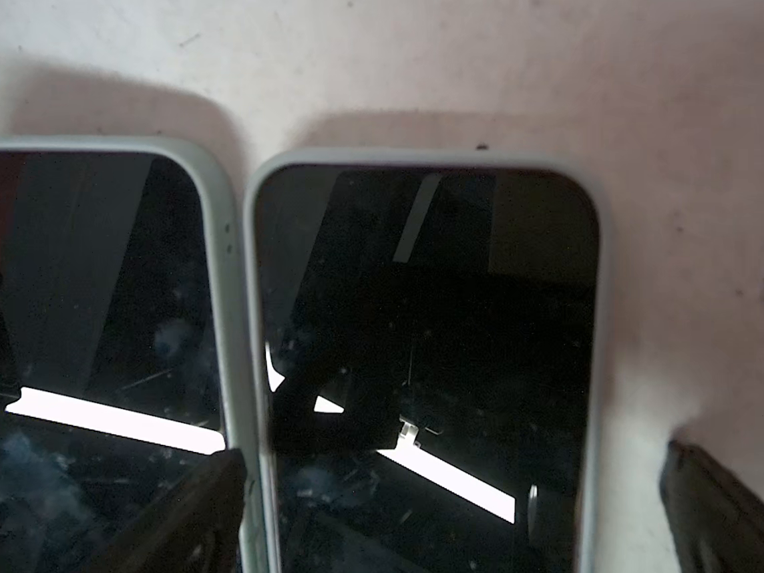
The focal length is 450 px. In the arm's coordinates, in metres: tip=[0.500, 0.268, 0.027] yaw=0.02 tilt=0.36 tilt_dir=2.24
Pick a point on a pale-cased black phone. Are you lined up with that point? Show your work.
Pale-cased black phone: pixel (424, 314)
Where the gripper would land: (455, 459)
Gap right in the picture ~ -0.007 m
Gap up in the picture ~ 0.031 m
Picture right, in the arm's axes = (cos(yaw), sin(yaw)) = (cos(0.02), sin(0.02)) = (1.000, 0.020)
Picture up, in the arm's axes = (-sin(yaw), cos(yaw)) = (-0.020, 1.000)
Move = gap right * picture right + gap up * picture up = -0.007 * (1.000, 0.020) + 0.031 * (-0.020, 1.000) = (-0.008, 0.031) m
Goal = tip + move = (0.500, 0.268) + (-0.008, 0.031) = (0.492, 0.299) m
Distance to move = sqrt((-0.008)**2 + 0.031**2) = 0.032 m
Lined up (within 0.02 m)? 0.032 >= 0.02, so no
